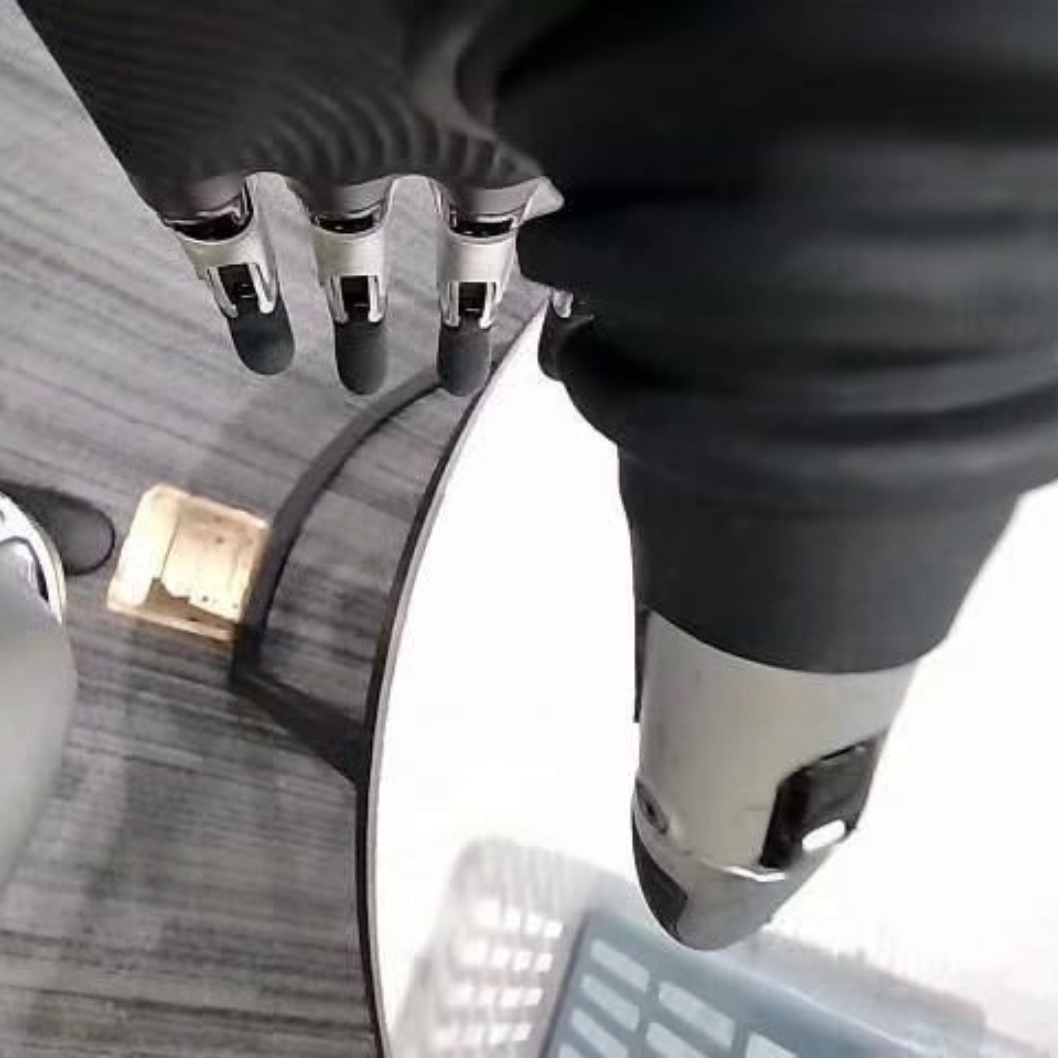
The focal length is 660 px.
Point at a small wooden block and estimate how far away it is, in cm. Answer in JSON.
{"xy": [190, 549], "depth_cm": 58.2}
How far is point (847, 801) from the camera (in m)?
0.08
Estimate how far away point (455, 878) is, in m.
0.25
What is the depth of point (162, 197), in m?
0.11
